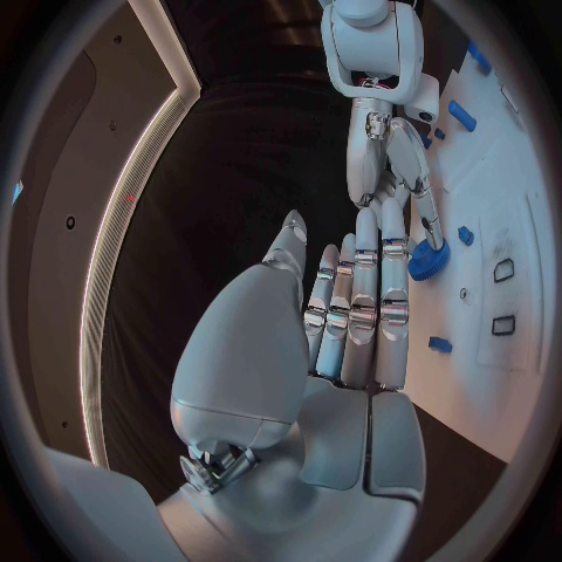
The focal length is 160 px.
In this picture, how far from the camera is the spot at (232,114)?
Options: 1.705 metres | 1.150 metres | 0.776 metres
0.776 metres
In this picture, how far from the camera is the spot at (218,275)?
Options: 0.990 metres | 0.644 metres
0.644 metres
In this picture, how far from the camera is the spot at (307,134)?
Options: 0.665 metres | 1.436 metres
0.665 metres
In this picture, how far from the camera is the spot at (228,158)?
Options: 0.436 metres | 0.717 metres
0.717 metres
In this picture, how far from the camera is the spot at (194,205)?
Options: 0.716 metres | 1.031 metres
0.716 metres
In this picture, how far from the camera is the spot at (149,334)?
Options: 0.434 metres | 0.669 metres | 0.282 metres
0.669 metres
